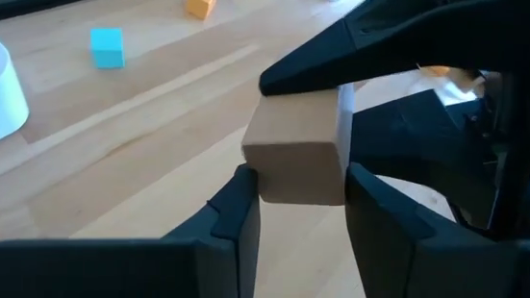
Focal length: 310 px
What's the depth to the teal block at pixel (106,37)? 32.7cm.
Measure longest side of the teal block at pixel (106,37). 4.3cm.
